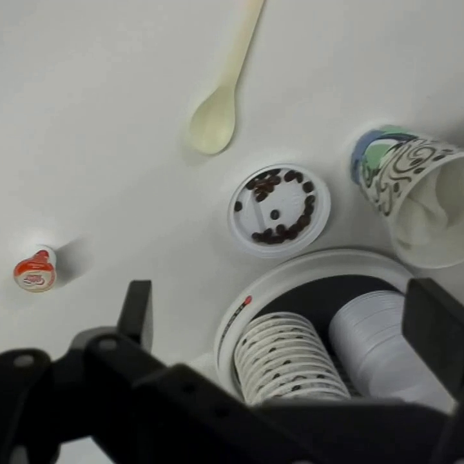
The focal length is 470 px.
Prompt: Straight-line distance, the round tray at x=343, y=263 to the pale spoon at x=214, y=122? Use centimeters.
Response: 18.0

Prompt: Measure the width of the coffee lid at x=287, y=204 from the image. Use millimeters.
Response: 88

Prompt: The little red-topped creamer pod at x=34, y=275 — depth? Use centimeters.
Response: 39.2

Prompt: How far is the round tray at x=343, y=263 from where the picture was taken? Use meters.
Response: 0.436

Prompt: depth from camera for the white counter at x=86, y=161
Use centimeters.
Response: 38.0

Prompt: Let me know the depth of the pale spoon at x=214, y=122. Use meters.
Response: 0.369

